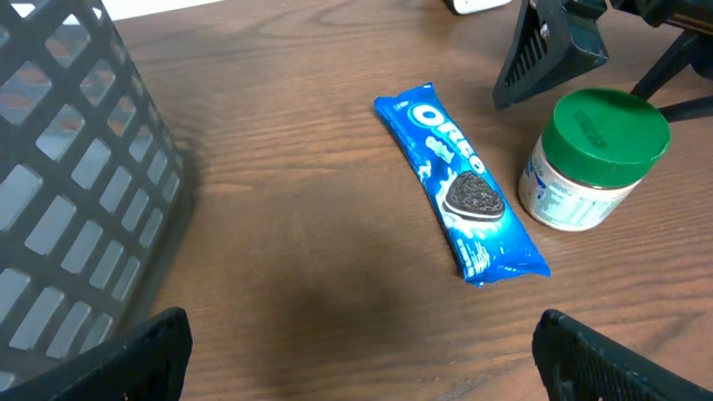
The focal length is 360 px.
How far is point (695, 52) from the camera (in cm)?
17.3
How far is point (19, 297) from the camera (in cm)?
15.2
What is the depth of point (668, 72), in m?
0.225
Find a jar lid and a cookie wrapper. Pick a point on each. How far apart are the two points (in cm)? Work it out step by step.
Jar lid: pixel (612, 128), depth ~ 21.8 cm
Cookie wrapper: pixel (459, 184), depth ~ 26.9 cm
Offset across the image ~ 8.5 cm
Depth offset = 26.9 - 21.8 = 5.1 cm
Distance = sqrt(offset across the image**2 + depth offset**2) = sqrt(8.5**2 + 5.1**2) = 9.9 cm
